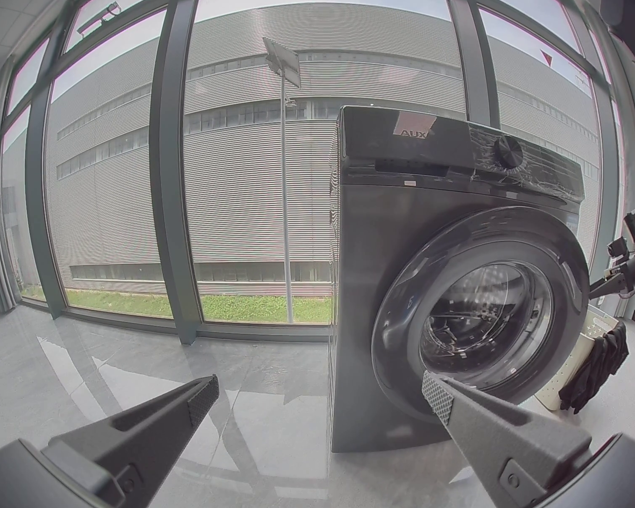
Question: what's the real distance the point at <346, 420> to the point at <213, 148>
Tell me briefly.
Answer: Straight line: 116.6 cm.

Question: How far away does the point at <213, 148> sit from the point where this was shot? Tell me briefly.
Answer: The camera is 91.9 cm from the point at <213, 148>.

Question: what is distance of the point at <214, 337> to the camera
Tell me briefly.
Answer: Estimated at 106.4 cm.

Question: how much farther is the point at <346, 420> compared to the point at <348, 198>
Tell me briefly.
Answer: About 11.5 cm.

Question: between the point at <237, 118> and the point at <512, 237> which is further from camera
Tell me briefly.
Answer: It's the point at <237, 118>.

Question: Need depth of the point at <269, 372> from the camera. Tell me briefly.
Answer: I'd say 84.3 cm.

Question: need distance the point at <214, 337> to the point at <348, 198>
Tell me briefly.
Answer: approx 109.9 cm

